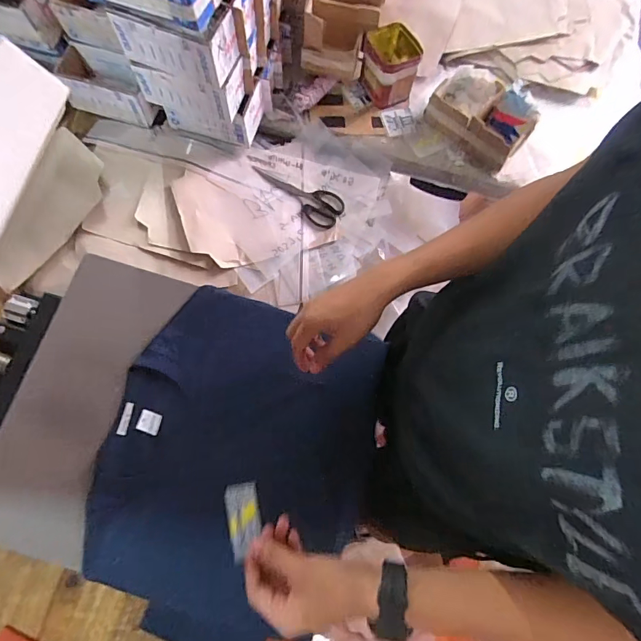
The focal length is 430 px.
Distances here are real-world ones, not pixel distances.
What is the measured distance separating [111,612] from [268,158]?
0.77m

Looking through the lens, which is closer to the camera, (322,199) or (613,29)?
(322,199)

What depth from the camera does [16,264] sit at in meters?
0.71

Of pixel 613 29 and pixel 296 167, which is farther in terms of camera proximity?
pixel 613 29

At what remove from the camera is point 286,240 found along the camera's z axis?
2.509 ft

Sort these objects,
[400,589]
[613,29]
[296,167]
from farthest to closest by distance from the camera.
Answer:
[613,29] > [296,167] > [400,589]

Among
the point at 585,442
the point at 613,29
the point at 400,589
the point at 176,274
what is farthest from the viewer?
the point at 613,29

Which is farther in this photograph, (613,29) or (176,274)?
(613,29)

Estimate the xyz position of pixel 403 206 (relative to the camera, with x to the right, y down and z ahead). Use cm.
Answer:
(26.6, -36.6, 138.0)

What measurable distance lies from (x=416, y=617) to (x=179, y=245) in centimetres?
61.1

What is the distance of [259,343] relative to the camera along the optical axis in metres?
0.61

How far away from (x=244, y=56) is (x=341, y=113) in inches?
8.73

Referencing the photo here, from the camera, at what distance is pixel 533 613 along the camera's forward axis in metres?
0.35

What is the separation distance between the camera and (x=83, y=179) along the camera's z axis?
73.6cm

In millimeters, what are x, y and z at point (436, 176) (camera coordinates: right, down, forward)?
(220, -274, 815)

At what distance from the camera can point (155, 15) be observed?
539 mm

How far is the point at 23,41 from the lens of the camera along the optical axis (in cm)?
75.0

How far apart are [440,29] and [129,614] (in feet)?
3.85

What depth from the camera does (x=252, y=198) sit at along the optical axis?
77.4 cm

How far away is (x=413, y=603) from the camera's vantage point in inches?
14.55

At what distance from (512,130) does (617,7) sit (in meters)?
0.40

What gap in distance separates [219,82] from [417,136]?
0.38 metres

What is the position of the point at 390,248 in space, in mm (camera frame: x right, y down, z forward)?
(202, -206, 1235)
